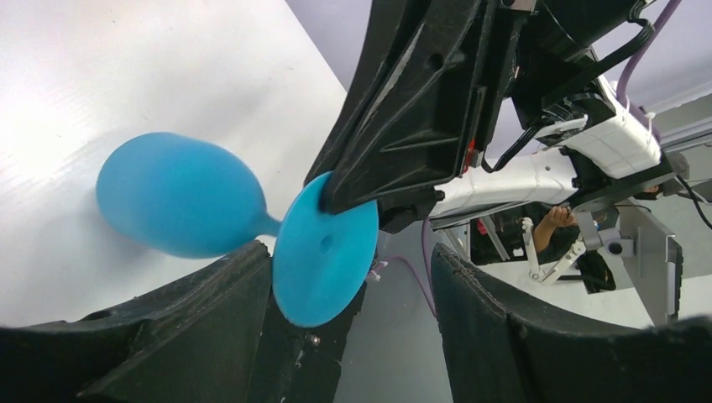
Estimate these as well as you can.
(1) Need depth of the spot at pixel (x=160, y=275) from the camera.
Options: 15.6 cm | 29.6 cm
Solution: 29.6 cm
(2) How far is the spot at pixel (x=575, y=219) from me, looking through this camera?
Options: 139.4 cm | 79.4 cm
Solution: 79.4 cm
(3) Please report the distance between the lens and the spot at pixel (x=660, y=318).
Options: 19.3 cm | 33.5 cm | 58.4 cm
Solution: 58.4 cm
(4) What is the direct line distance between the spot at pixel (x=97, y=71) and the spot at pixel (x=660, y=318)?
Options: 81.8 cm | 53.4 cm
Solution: 81.8 cm
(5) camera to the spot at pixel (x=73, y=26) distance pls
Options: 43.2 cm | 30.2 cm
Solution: 30.2 cm
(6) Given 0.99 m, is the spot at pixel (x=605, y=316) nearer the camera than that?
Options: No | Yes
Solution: No
